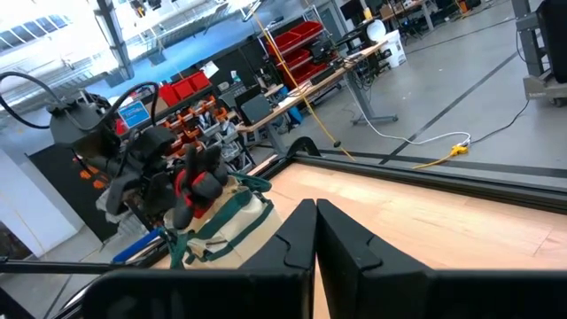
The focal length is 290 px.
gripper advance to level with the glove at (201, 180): 8.8 inches
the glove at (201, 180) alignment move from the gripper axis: Left by 4.5 inches and down by 3.5 inches
